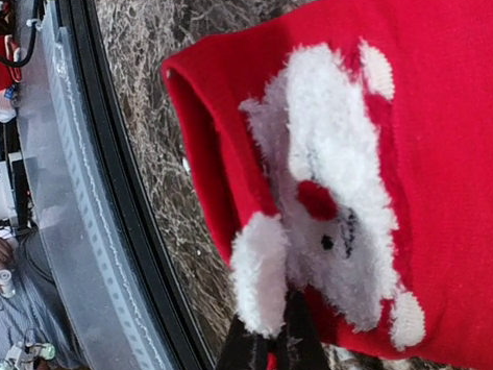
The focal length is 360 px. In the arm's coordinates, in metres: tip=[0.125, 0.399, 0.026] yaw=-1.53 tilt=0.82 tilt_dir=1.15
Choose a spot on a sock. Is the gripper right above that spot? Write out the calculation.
Sock: at (398, 142)
Spot straight below the gripper: (293, 300)
Gap right in the picture ≈ 0.024 m
Gap up in the picture ≈ 0.042 m
Picture right, in the arm's axes = (cos(yaw), sin(yaw)) = (cos(-1.53), sin(-1.53)) = (0.041, -0.999)
Picture up, in the arm's axes = (-sin(yaw), cos(yaw)) = (0.999, 0.041)
Move = gap right · picture right + gap up · picture up = 0.024 · (0.041, -0.999) + 0.042 · (0.999, 0.041) = (0.043, -0.022) m
New position = tip + move = (0.125, 0.399) + (0.043, -0.022) = (0.168, 0.377) m
Length of the move = √(0.043² + (-0.022)²) = 0.048 m
Lined up (within 0.02 m)? 0.048 ≥ 0.02, so no
